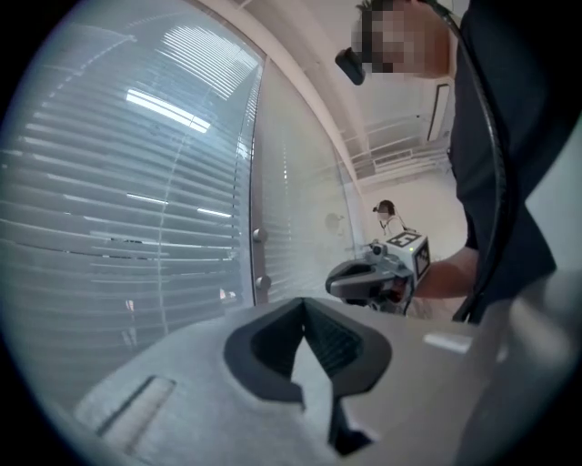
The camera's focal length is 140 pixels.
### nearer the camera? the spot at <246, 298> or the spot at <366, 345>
the spot at <366, 345>

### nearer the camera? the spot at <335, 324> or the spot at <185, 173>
the spot at <335, 324>

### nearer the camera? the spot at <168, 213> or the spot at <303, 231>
the spot at <168, 213>

